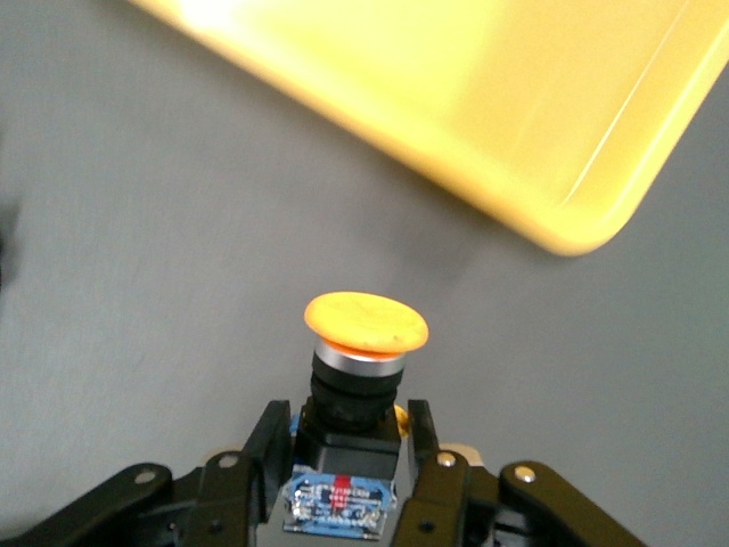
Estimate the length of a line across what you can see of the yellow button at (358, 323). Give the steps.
Real size ≈ 3.7 cm
Opposite edges: (306, 323), (425, 323)
Size in the image = 425 - 306 = 119 px
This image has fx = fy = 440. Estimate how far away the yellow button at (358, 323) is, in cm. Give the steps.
Depth = focal length × real size / size in the image = 440 × 3.7 / 119 = 13.7 cm
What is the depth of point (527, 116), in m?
0.257
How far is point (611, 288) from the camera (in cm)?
30.2
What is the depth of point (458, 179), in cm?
24.3
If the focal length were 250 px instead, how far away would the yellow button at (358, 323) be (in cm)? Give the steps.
Depth = focal length × real size / size in the image = 250 × 3.7 / 119 = 7.8 cm
